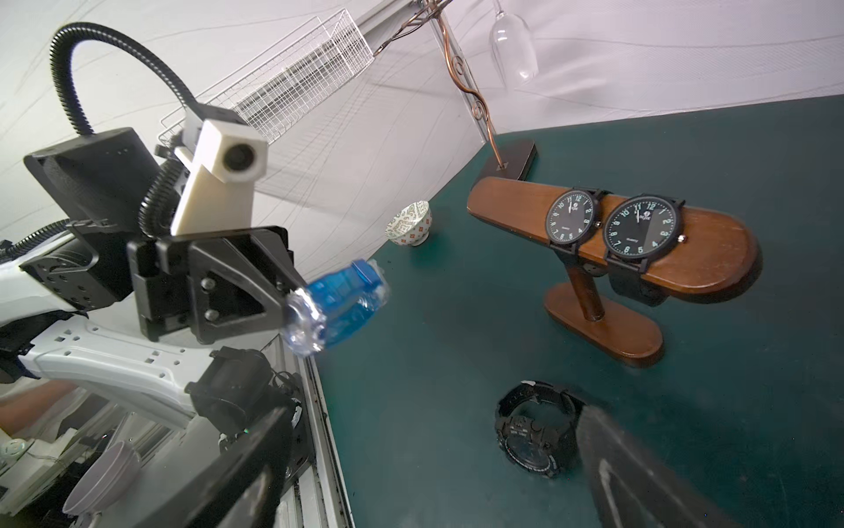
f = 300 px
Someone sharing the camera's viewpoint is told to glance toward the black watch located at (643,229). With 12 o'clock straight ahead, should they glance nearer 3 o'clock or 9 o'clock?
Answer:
3 o'clock
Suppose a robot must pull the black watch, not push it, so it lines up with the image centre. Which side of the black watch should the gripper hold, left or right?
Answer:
left
